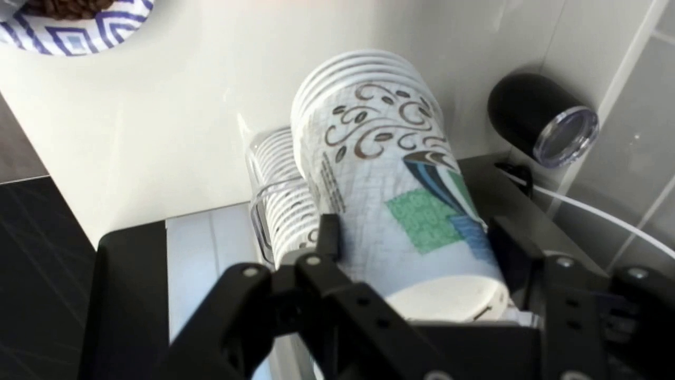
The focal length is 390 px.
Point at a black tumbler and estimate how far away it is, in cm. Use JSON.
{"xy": [545, 122], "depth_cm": 43.7}
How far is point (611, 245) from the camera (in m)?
0.47
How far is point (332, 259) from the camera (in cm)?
12.7
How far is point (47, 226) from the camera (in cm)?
136.5
